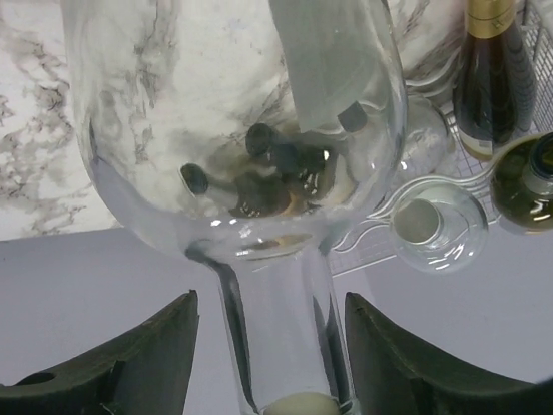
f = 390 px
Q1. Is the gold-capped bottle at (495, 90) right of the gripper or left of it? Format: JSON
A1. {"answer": "right"}

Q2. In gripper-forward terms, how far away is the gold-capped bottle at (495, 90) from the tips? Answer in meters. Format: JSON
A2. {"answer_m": 0.228}

